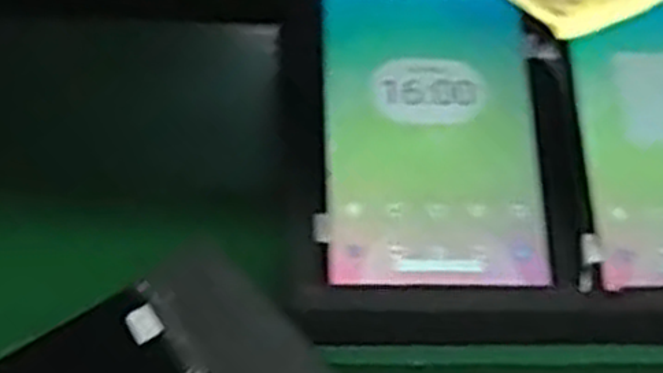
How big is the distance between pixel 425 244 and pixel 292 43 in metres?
0.219

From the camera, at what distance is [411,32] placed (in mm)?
768

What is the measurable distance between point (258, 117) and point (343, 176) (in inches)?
5.85

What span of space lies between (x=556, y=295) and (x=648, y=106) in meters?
0.195

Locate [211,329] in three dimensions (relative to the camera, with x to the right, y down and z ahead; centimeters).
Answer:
(-7.3, 8.7, 60.8)

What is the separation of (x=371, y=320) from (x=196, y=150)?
25.8 centimetres

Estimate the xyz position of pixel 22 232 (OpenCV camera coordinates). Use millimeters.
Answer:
(-241, 36, 777)

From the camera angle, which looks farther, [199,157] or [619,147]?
[199,157]

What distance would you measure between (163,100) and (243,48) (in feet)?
0.261

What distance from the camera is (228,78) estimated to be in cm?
83.1

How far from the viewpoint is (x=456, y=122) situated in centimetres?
73.6

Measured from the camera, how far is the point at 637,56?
2.561ft

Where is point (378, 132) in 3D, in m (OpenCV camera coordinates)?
(0.033, -0.038, 0.717)

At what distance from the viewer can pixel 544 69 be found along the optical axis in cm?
76.9

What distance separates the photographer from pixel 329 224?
68.8cm

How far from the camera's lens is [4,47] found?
85.9 centimetres

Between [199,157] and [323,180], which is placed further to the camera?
[199,157]

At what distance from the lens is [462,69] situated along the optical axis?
76.0cm

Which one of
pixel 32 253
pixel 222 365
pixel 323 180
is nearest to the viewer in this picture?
pixel 222 365

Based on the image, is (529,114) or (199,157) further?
(199,157)

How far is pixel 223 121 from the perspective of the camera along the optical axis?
2.714ft

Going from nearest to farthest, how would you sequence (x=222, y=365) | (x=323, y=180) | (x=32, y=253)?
1. (x=222, y=365)
2. (x=323, y=180)
3. (x=32, y=253)

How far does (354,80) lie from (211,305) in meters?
0.211
